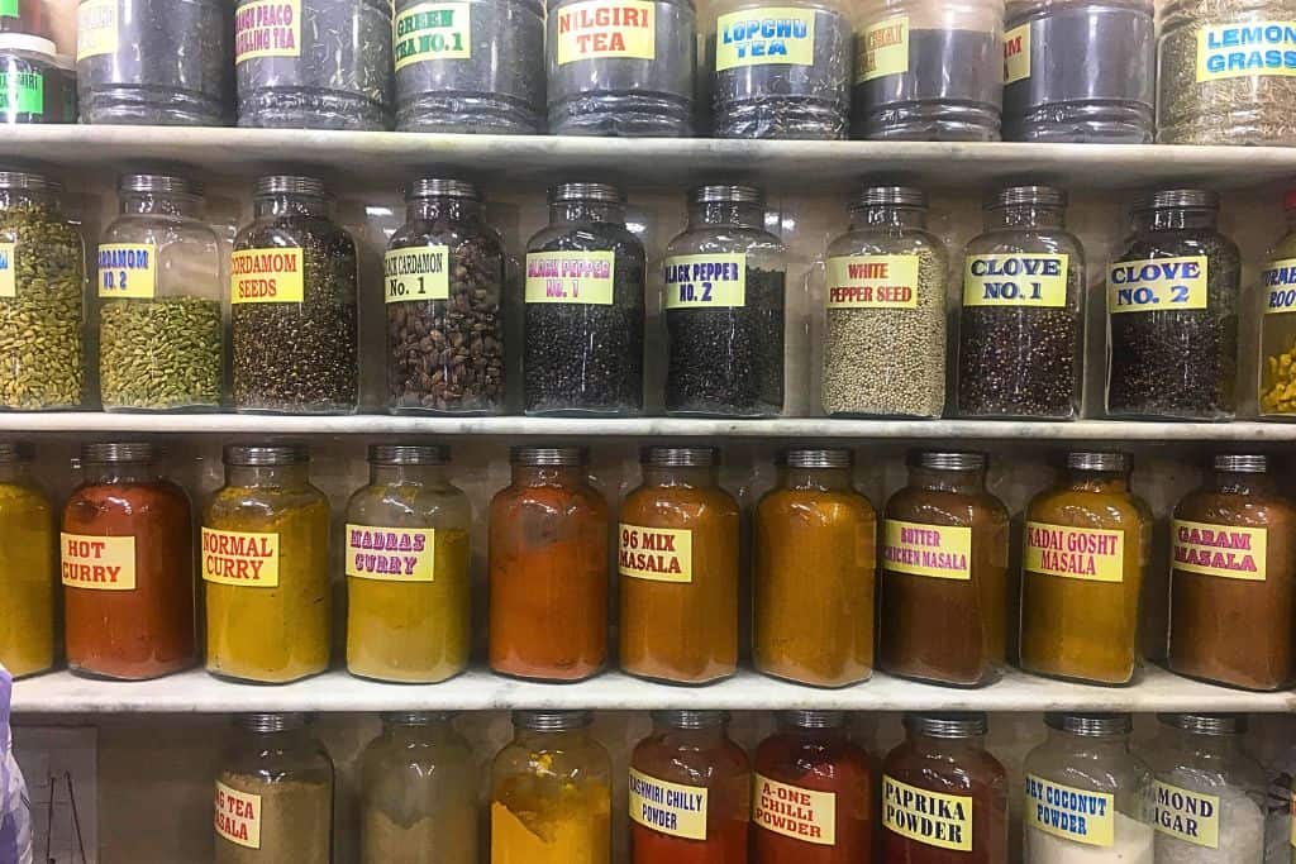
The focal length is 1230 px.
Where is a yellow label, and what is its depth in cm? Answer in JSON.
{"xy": [1075, 552], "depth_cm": 134.2}
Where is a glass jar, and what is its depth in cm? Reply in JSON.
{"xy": [294, 305], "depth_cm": 130.4}
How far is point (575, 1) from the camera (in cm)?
130.1
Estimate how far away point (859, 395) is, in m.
1.331
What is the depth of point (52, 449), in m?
1.471
